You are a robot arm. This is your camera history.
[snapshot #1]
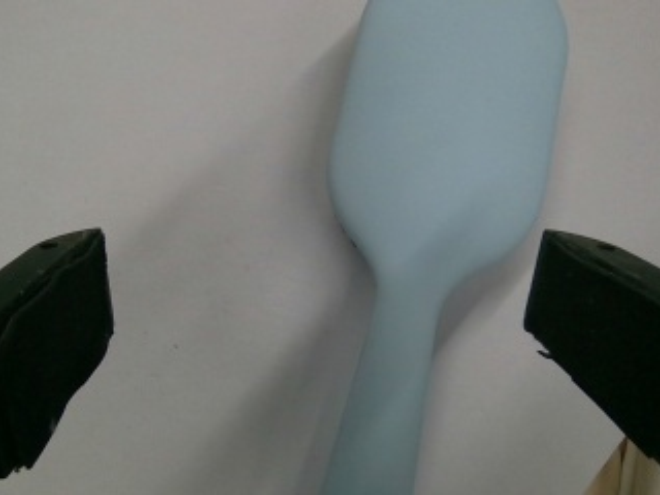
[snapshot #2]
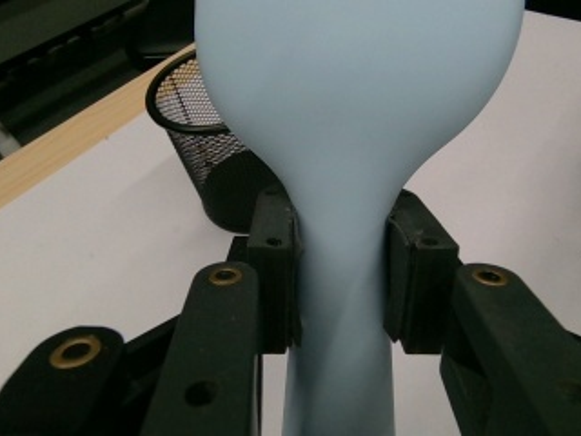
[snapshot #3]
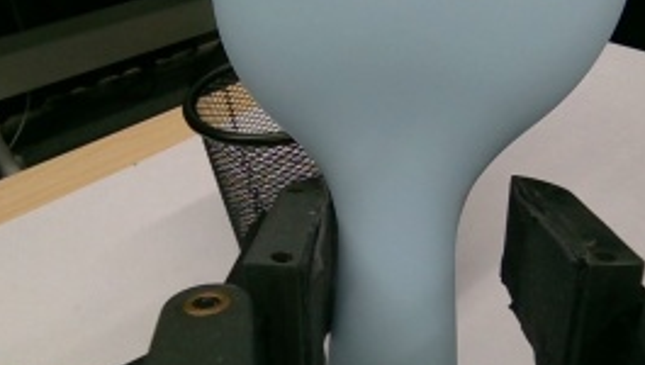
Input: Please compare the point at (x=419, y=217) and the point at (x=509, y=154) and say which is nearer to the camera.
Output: the point at (x=419, y=217)
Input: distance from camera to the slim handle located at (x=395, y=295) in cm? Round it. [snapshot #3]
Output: 10 cm
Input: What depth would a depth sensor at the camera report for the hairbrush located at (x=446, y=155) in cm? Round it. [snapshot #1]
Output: 15 cm
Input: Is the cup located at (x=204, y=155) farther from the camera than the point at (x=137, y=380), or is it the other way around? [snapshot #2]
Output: the cup located at (x=204, y=155)
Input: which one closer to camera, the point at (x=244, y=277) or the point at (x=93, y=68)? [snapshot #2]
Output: the point at (x=244, y=277)
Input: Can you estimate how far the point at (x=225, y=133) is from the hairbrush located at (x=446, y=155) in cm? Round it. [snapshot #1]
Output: 9 cm
